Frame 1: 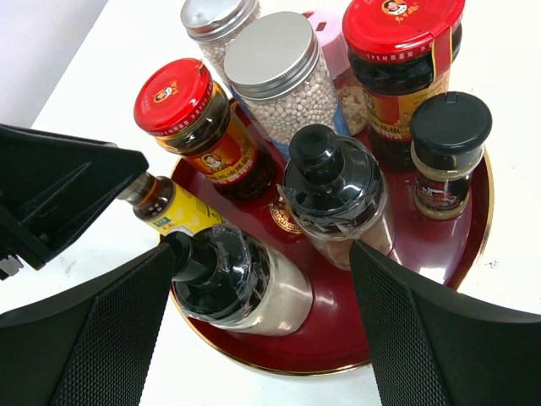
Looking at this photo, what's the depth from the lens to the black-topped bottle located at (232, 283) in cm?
18.5
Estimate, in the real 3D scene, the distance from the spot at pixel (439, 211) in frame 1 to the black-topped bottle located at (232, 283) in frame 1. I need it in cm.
16.7
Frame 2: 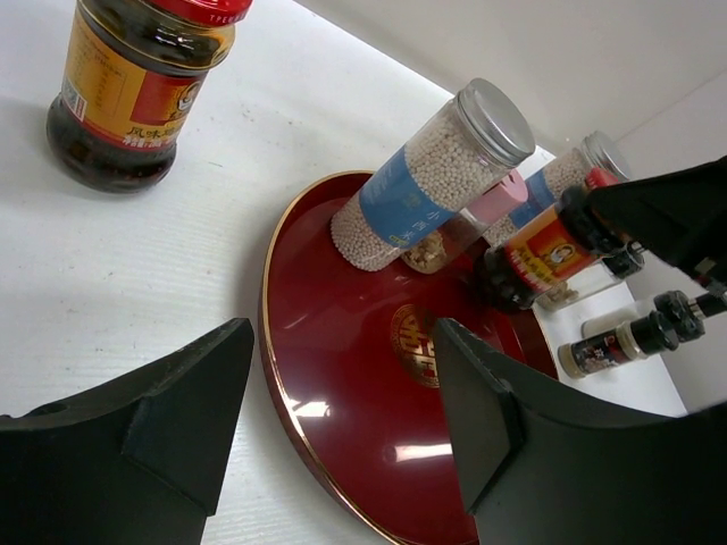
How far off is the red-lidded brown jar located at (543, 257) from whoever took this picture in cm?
35.5
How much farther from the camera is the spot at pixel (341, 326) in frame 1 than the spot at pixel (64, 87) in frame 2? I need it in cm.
4.6
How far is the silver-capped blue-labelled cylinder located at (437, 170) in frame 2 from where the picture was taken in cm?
27.1
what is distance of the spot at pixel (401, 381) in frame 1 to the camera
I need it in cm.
9.2
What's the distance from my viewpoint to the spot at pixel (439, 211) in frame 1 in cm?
25.1
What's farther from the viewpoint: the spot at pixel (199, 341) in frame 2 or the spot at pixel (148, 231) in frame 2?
spot at pixel (148, 231) in frame 2
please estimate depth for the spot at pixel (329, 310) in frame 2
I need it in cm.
31.4
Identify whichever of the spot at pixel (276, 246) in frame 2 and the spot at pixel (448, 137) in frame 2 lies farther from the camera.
spot at pixel (276, 246) in frame 2
